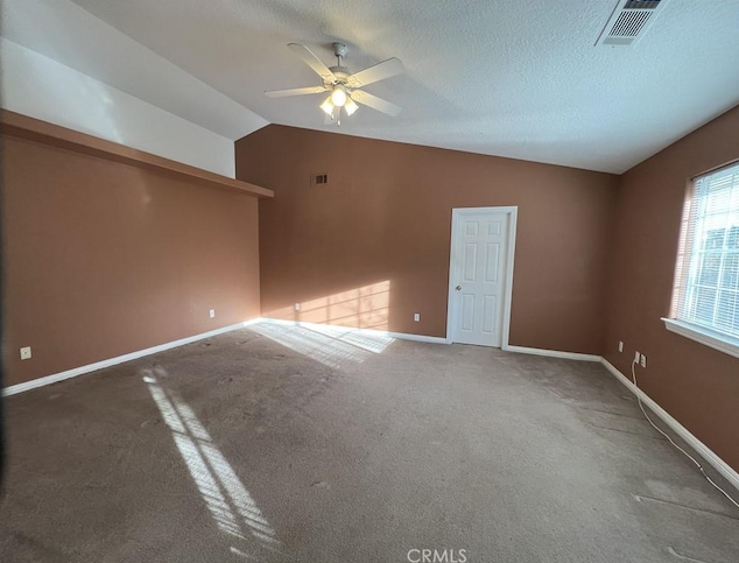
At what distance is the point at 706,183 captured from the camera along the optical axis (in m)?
2.51

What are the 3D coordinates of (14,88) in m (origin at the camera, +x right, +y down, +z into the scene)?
(-3.26, -1.78, 2.94)

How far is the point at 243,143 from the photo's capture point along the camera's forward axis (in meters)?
5.63

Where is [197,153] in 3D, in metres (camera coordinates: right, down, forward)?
(-2.62, -1.96, 4.90)

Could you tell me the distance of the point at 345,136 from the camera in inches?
196

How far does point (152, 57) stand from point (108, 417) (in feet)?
11.5

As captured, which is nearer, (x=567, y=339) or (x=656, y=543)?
(x=656, y=543)

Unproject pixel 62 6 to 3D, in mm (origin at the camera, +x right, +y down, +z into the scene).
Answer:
(-2502, -2240, 2617)

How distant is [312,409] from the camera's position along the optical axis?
9.22ft

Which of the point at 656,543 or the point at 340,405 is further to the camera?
the point at 340,405

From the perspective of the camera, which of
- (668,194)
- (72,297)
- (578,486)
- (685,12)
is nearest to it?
(685,12)

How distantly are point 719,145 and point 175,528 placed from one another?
4246 millimetres

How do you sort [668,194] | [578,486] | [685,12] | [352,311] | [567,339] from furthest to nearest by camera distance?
[352,311], [567,339], [668,194], [578,486], [685,12]

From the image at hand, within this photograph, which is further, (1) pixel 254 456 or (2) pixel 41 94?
(2) pixel 41 94

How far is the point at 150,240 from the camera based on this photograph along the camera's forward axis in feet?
13.6

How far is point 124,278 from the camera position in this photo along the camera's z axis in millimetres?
3883

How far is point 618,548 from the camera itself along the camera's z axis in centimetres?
161

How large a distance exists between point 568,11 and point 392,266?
11.5ft

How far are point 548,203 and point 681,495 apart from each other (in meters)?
3.17

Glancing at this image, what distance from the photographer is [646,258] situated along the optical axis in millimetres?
3180

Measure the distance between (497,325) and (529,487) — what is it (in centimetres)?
274

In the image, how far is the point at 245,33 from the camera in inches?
102

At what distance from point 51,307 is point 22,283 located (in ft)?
1.06
